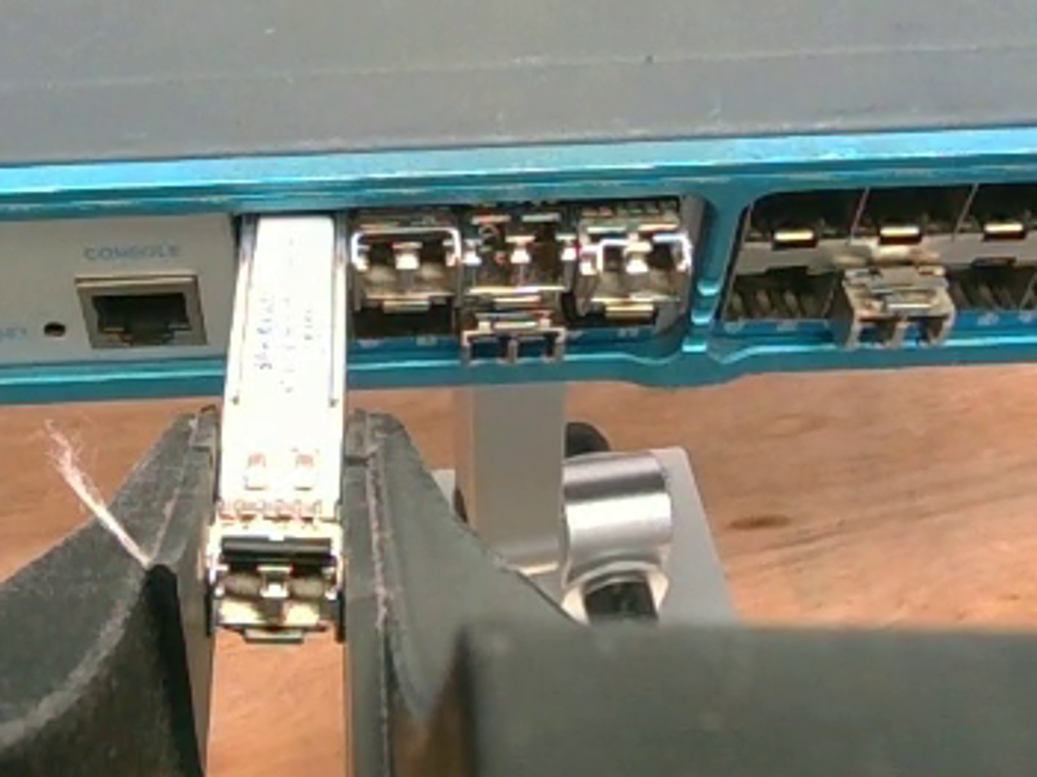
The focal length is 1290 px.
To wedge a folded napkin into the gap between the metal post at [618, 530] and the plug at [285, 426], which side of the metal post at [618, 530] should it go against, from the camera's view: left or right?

Left.

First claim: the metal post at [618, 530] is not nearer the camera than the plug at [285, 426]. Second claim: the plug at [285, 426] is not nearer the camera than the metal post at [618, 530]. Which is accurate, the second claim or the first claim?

The first claim.

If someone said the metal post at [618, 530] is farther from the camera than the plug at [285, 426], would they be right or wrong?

Right.

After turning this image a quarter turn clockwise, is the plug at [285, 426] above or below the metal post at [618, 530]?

Above.

